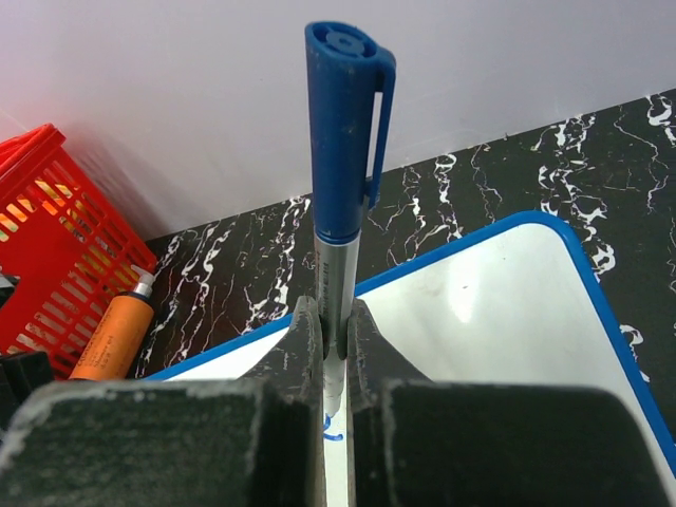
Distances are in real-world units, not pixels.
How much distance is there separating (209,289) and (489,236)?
1.457 ft

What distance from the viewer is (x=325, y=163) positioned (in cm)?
7.4

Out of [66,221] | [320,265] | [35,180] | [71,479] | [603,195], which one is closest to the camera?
[71,479]

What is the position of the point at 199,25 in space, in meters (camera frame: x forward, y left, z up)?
(0.435, 0.152, 0.246)

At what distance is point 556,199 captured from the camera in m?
0.404

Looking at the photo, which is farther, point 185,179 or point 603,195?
point 185,179

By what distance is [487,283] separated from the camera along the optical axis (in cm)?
19.7

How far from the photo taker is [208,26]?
435 millimetres

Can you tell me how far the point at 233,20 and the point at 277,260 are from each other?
0.274 m

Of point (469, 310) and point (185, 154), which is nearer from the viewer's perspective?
point (469, 310)

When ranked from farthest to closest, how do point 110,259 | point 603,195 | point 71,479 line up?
point 110,259 → point 603,195 → point 71,479

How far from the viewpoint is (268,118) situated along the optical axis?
516 millimetres

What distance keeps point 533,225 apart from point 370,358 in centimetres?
13.4

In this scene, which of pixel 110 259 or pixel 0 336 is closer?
pixel 0 336

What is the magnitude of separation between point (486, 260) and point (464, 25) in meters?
0.318

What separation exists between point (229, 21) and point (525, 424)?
49.1cm

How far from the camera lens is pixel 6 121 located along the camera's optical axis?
1.848ft

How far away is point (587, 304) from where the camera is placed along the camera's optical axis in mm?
192

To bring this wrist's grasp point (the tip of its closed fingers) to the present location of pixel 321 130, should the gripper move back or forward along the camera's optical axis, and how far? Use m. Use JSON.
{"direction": "back", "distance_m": 0.080}

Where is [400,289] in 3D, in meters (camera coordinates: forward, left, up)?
(0.206, -0.029, -0.016)

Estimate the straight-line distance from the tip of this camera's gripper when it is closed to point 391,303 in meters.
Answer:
0.064

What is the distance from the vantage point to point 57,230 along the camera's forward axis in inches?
20.02

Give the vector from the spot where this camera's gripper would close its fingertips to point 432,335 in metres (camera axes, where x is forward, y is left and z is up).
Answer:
(0.055, -0.046, -0.019)

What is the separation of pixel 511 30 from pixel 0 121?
0.660 m

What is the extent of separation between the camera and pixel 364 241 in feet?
1.593

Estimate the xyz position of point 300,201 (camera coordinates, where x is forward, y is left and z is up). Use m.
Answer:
(0.600, 0.060, 0.082)

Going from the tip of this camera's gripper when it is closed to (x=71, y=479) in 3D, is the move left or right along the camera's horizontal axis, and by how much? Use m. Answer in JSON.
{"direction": "left", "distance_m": 0.018}
